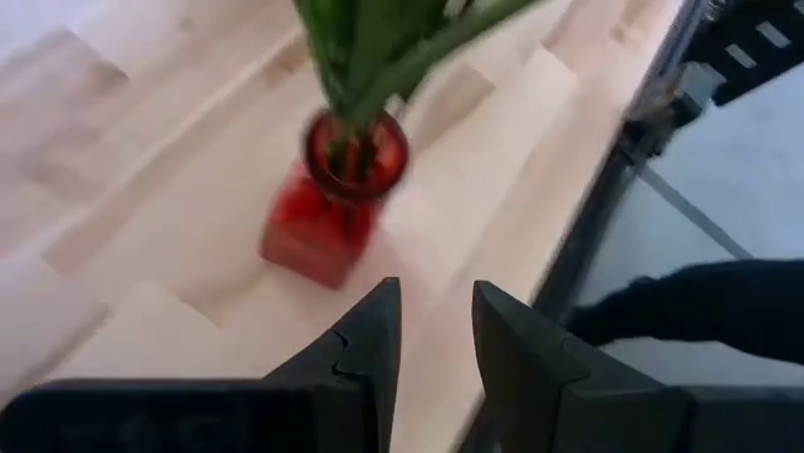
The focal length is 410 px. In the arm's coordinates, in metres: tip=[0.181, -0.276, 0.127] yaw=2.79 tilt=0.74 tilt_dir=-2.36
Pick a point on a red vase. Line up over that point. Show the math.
Red vase: pixel (319, 237)
Going straight down, the gripper lands at: (342, 331)
Gap right in the image ≈ -0.024 m
Gap up in the image ≈ 0.034 m
Image right, in the arm's axes = (cos(yaw), sin(yaw)) = (cos(2.79), sin(2.79)) = (-0.939, 0.344)
Image up, in the arm's axes = (-sin(yaw), cos(yaw)) = (-0.344, -0.939)
Move = gap right × image right + gap up × image up = -0.024 × (-0.939, 0.344) + 0.034 × (-0.344, -0.939) = (0.011, -0.040) m
Goal = tip + move = (0.181, -0.276) + (0.011, -0.040) = (0.192, -0.316) m
Length of the move = √(0.011² + (-0.040)²) = 0.041 m
Lined up already (within 0.02 m)? 0.041 ≥ 0.02, so no
